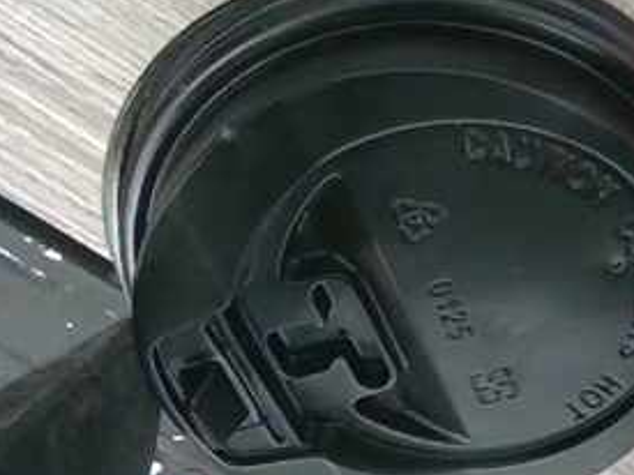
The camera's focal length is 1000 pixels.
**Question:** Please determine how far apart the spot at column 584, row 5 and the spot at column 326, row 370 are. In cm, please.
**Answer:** Roughly 5.9 centimetres

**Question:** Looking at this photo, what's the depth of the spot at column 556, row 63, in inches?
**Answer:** Roughly 4.7 inches

